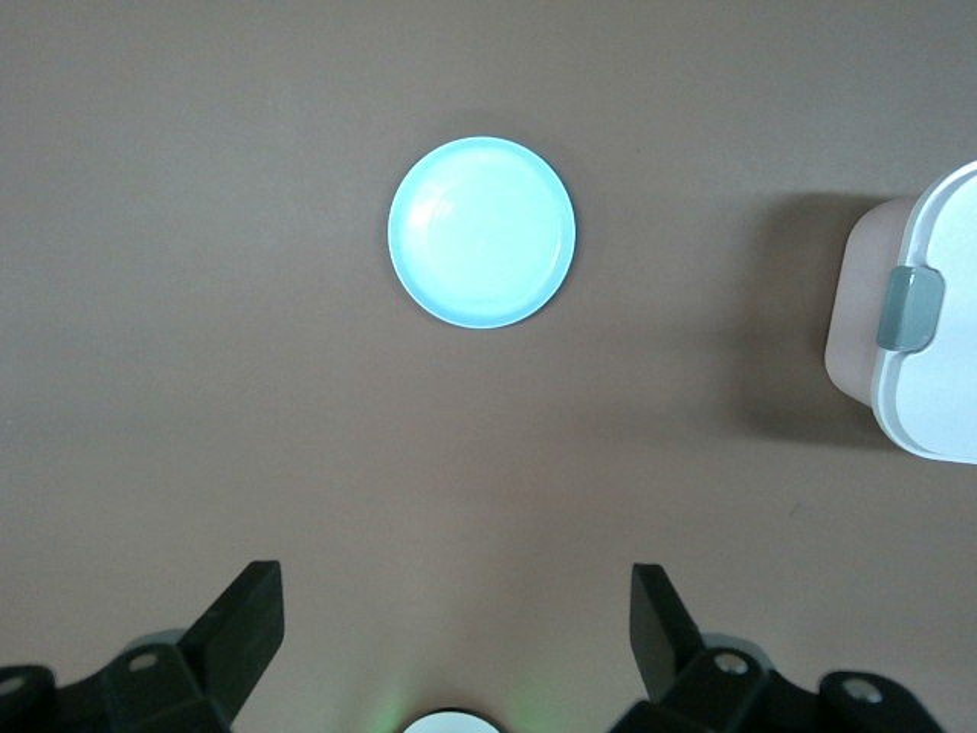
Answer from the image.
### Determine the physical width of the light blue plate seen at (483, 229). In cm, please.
18.5cm.

